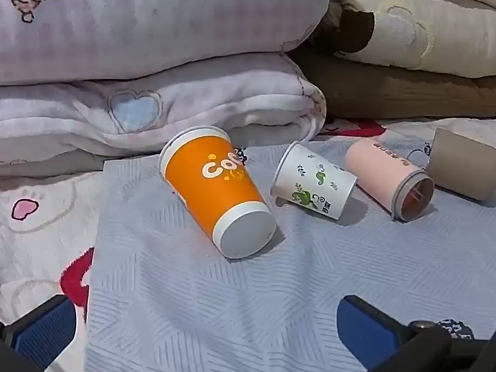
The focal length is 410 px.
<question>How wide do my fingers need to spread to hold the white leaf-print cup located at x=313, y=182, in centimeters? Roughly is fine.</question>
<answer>6</answer>
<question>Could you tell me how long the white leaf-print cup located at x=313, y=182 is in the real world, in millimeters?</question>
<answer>80</answer>
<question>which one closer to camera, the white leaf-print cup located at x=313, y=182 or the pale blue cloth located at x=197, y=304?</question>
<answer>pale blue cloth</answer>
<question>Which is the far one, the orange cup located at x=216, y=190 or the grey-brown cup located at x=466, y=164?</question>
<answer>grey-brown cup</answer>
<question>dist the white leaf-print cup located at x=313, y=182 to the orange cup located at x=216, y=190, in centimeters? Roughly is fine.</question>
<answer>11</answer>
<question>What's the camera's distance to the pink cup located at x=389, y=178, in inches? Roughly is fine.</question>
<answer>16</answer>
